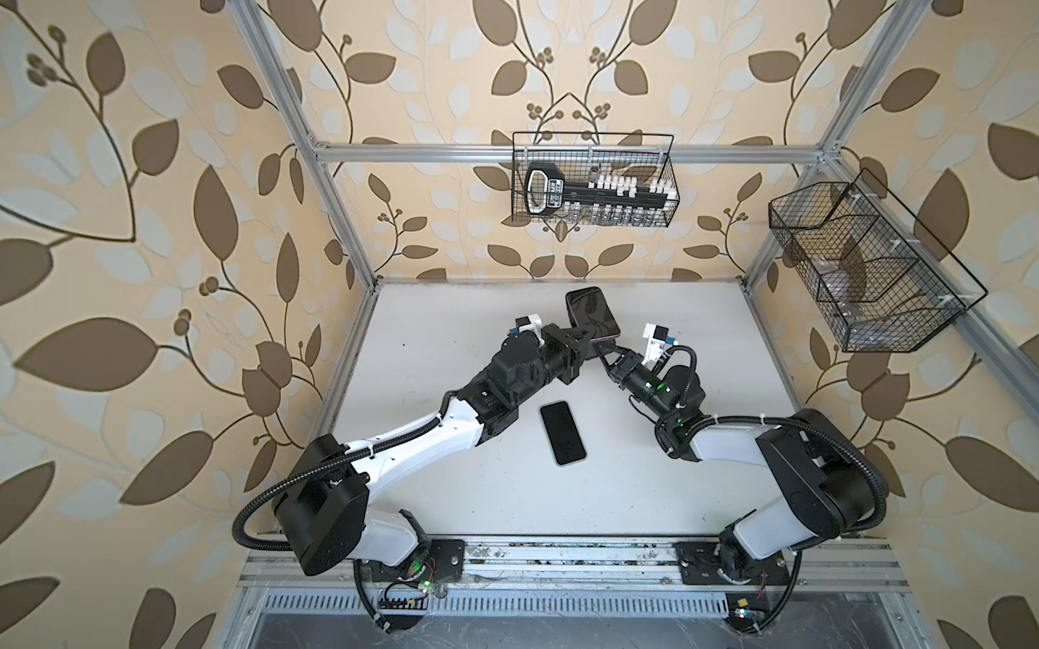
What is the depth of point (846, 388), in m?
0.88
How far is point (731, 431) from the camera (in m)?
0.58
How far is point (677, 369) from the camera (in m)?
0.69
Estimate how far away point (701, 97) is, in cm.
84.9
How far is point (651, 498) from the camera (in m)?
0.83
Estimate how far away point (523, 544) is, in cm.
78.3
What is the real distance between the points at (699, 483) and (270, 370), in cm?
94.8
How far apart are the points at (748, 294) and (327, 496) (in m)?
1.22
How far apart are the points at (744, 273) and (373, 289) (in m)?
1.16
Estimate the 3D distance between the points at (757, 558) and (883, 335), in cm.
41.7
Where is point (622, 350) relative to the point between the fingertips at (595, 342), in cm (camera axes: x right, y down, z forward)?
4.7, 1.5, -3.9
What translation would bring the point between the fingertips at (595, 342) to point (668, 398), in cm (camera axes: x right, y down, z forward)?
10.3, 9.0, -14.5
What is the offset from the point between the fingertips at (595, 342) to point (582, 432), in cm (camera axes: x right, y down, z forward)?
-1.9, 21.2, 8.2
